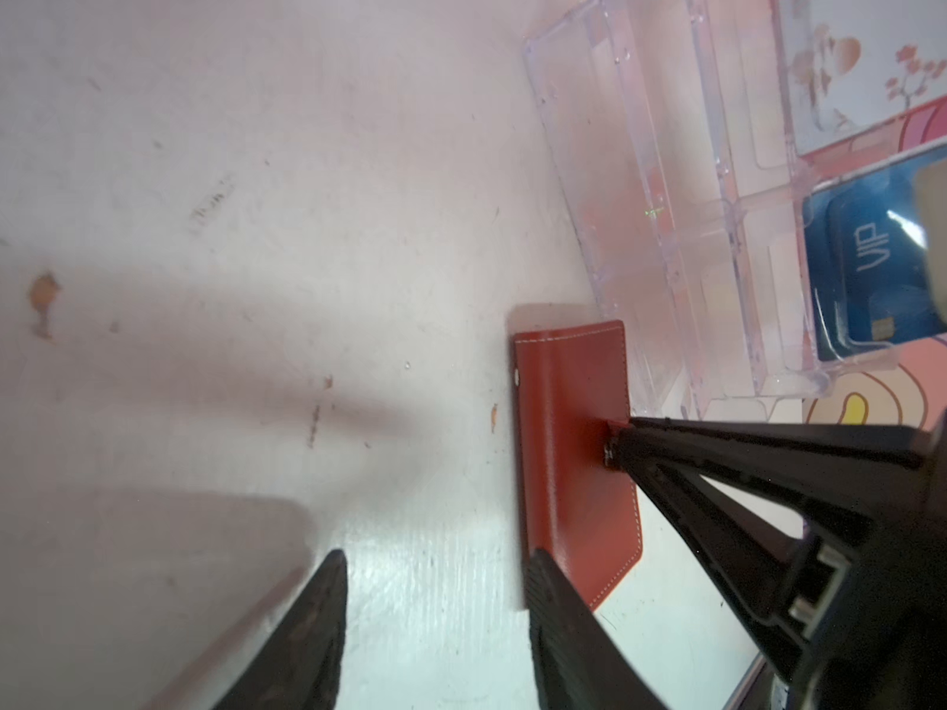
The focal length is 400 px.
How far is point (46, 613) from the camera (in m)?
0.07
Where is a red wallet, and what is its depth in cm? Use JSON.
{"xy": [583, 513], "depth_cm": 15.5}
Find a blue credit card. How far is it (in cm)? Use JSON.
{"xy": [867, 240], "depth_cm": 18.6}
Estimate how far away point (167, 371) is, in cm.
8.2
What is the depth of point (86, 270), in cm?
7.4
